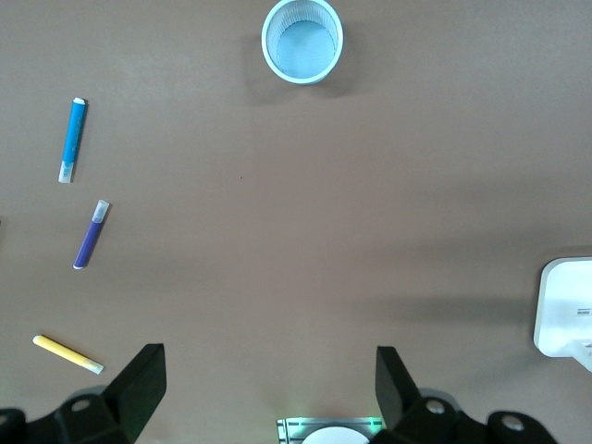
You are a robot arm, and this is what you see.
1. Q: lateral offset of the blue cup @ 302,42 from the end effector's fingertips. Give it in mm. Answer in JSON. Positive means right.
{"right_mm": 19}
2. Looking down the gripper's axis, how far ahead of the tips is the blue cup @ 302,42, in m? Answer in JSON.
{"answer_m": 0.347}
